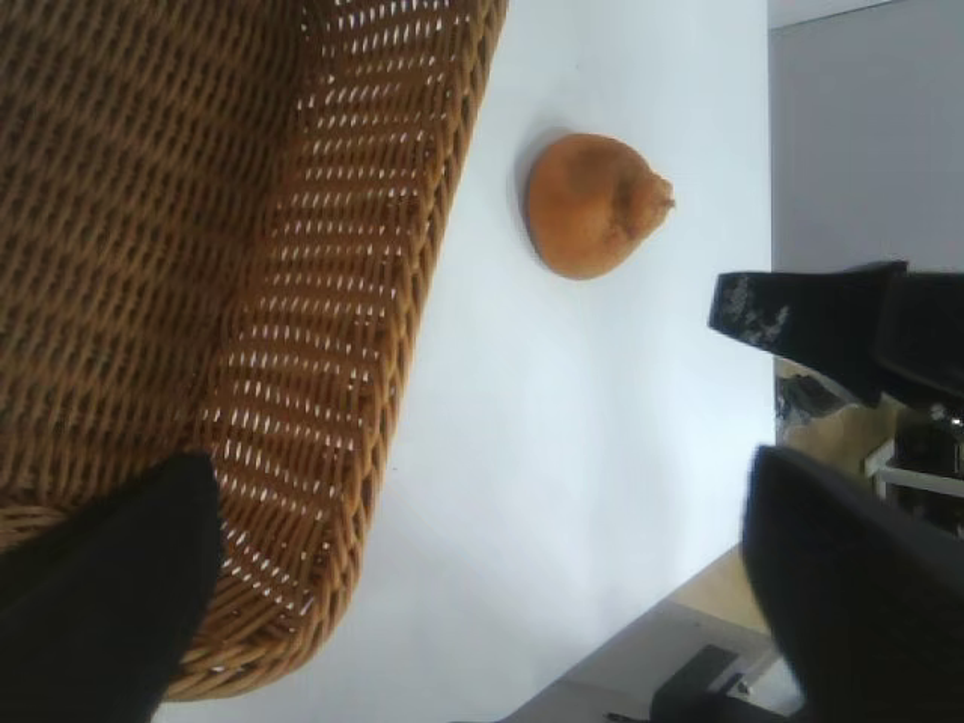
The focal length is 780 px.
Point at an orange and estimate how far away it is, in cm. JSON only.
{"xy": [591, 205], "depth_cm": 43.7}
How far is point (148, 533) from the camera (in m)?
0.100
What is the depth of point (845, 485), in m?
0.104
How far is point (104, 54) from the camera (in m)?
0.262
